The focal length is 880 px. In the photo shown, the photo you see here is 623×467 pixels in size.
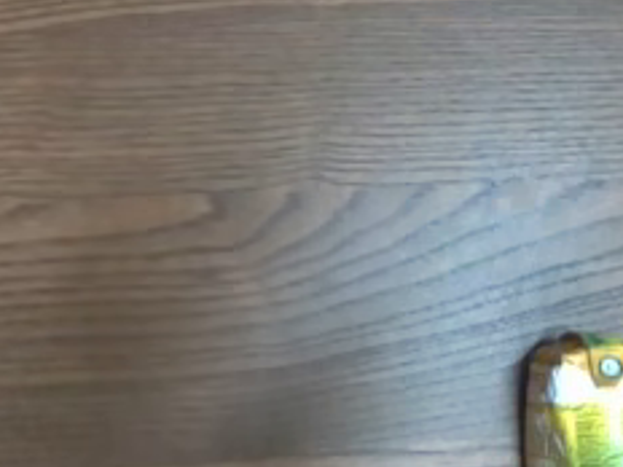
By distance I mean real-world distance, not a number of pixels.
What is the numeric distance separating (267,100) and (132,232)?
3.43 inches

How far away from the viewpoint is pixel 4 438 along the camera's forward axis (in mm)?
402

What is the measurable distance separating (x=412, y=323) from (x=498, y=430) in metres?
0.064

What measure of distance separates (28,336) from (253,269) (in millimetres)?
105

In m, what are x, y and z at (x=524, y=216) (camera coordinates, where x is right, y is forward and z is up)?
(0.102, 0.409, 0.008)

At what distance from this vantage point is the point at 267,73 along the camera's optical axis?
419mm

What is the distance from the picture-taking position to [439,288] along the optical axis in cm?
40.6

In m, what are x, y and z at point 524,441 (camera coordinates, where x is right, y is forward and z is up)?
(0.100, 0.396, -0.097)

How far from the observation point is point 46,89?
1.379ft

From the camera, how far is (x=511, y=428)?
39.8 centimetres

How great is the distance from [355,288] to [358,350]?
29 millimetres

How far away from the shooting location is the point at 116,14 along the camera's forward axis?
0.424 meters

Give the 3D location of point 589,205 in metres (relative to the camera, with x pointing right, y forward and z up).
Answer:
(0.134, 0.409, 0.014)

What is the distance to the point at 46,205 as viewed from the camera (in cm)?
41.4

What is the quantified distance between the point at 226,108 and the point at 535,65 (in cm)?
15.0

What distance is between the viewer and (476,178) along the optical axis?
16.20 inches

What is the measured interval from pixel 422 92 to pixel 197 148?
11.0 cm

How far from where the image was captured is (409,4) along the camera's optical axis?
0.422m
